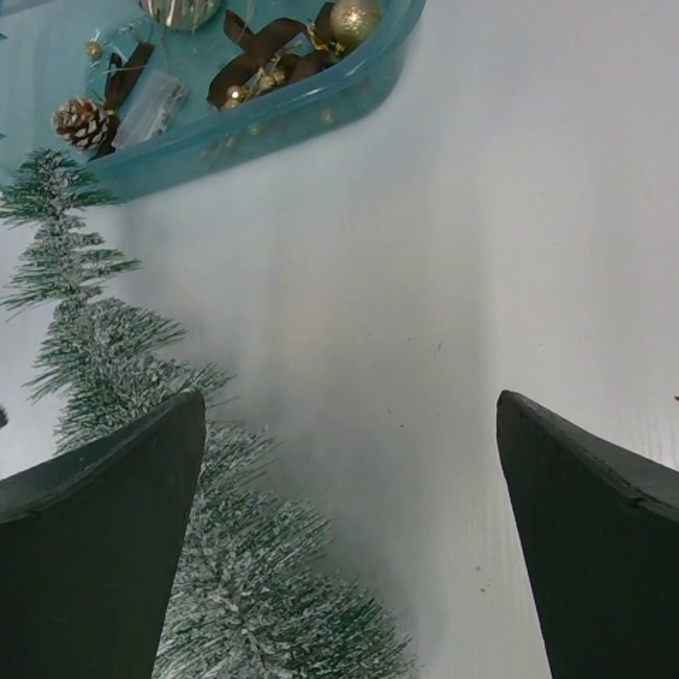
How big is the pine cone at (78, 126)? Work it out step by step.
True span ≈ 4.1 cm
Edges: (66, 139), (99, 106)
Apparent span = sqrt((99 - 66)^2 + (139 - 106)^2) = 47 px
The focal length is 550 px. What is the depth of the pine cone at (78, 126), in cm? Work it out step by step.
Depth = focal length * true span / apparent span = 550 * 4.1 / 47 = 48.0 cm
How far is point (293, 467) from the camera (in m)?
0.387
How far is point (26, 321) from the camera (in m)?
0.501
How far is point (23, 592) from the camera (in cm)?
6.9
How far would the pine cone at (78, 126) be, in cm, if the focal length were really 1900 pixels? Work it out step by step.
Depth = focal length * true span / apparent span = 1900 * 4.1 / 47 = 165.7 cm
